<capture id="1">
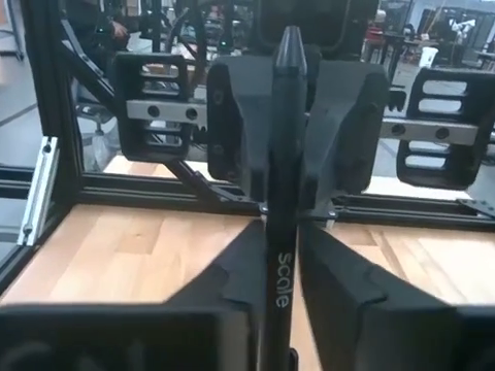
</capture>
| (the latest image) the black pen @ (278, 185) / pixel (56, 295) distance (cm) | 36.5 |
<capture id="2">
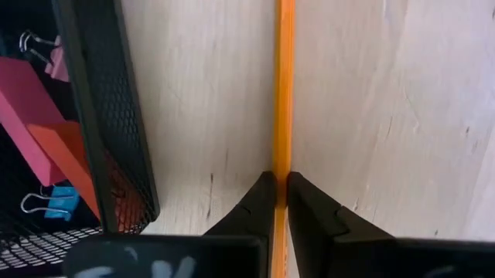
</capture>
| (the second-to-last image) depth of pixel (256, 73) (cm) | 14.4 |
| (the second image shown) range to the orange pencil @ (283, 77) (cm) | 8.9 |
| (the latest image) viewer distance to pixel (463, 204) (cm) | 9.8 |
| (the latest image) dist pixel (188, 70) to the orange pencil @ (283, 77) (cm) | 3.4 |
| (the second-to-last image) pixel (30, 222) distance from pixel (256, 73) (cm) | 42.1 |
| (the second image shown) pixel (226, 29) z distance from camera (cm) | 8.8 |
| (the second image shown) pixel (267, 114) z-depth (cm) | 9.2 |
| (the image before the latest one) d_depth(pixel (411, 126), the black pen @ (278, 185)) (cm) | 6.4 |
